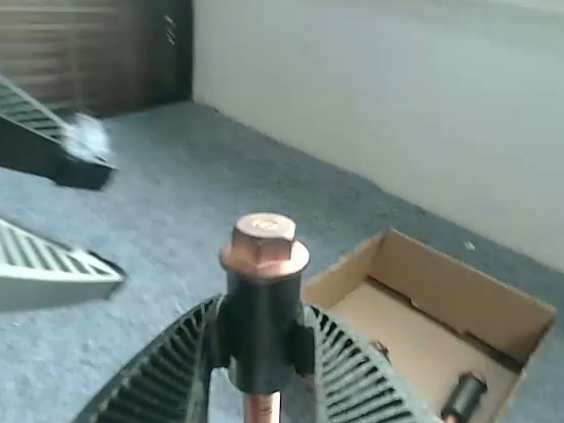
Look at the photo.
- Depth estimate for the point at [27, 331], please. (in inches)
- approx. 13.7 in
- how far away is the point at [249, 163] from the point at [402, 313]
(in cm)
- approx. 31.5 cm
